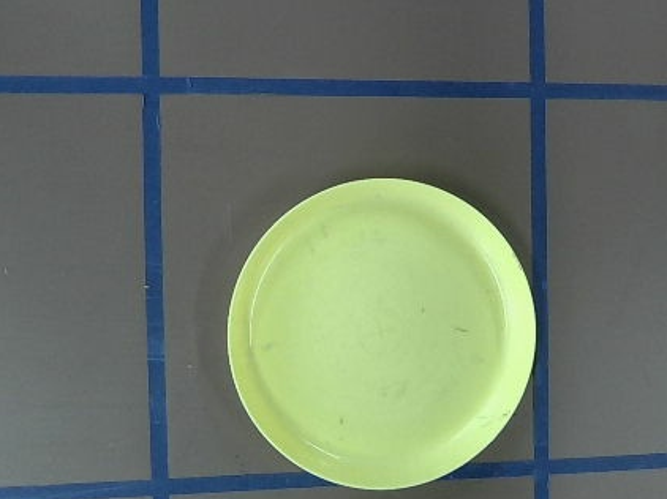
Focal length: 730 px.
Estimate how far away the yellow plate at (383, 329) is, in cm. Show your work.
Real size ≈ 18.6 cm
Opposite edges: (380, 179), (380, 488)
Size in the image = 488 - 179 = 309 px
Distance = focal length · real size / size in the image = 730 · 18.6 / 309 = 43.9 cm
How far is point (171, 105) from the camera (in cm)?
42.9
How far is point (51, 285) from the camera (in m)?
0.424
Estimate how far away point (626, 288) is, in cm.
47.0
